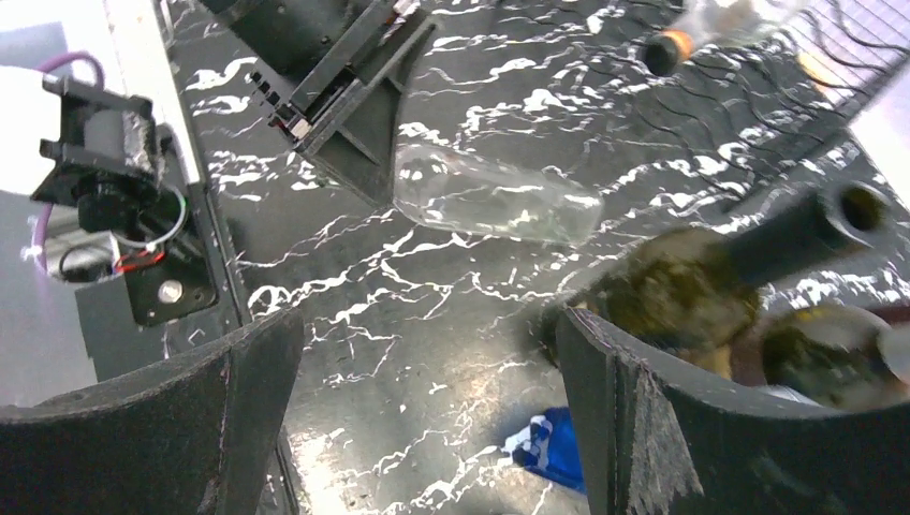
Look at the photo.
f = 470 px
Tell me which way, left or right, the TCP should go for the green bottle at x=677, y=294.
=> Right
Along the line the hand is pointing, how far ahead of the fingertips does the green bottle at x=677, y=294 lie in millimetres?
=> 61 mm
